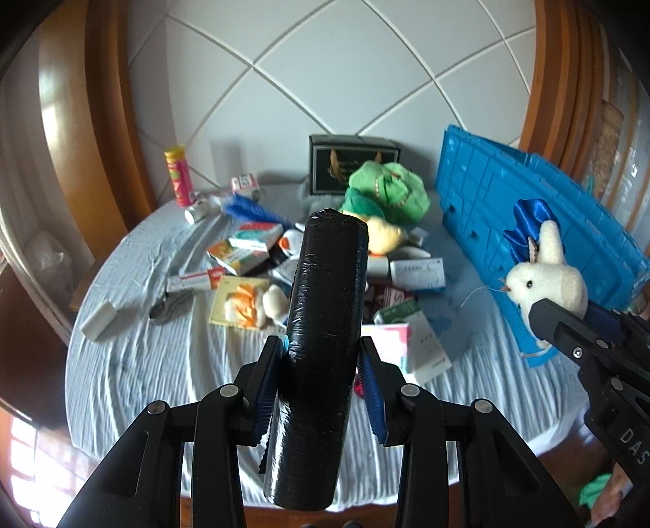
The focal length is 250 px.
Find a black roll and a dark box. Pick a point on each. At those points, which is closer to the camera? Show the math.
Black roll: at (323, 327), depth ≈ 10.7 cm
Dark box: at (335, 156), depth ≈ 65.8 cm
Comparison: 10.7 < 65.8
Closer: black roll
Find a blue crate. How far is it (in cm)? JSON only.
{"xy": [482, 178], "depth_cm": 41.4}
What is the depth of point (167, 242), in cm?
58.9
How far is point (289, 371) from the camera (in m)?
0.104
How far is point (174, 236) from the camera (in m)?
0.607
